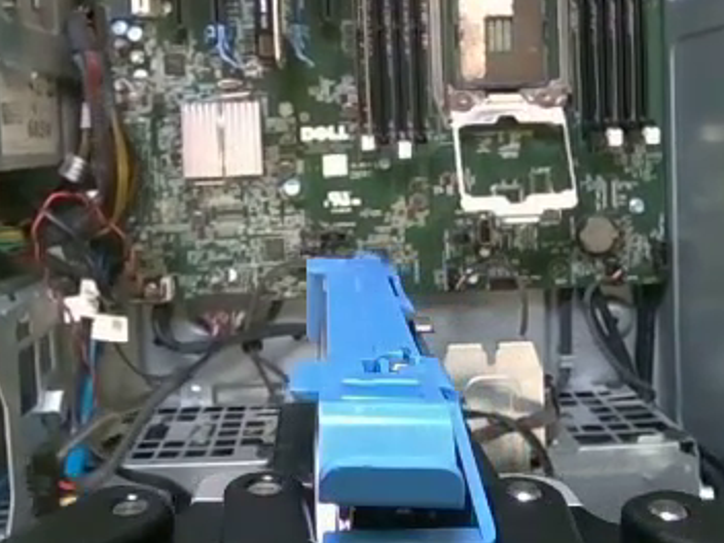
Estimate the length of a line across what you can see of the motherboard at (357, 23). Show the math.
Real size ≈ 30.7 cm
Opposite edges: (110, 34), (659, 11)
Size in the image = √((659 - 110)² + (34 - 11)²) = 549 px
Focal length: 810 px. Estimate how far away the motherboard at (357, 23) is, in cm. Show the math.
Distance = focal length × real size / size in the image = 810 × 30.7 / 549 = 45.3 cm
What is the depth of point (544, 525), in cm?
9.6
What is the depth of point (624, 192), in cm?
45.6
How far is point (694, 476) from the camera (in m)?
0.377
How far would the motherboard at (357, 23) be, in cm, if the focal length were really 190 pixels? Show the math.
Distance = focal length × real size / size in the image = 190 × 30.7 / 549 = 10.6 cm
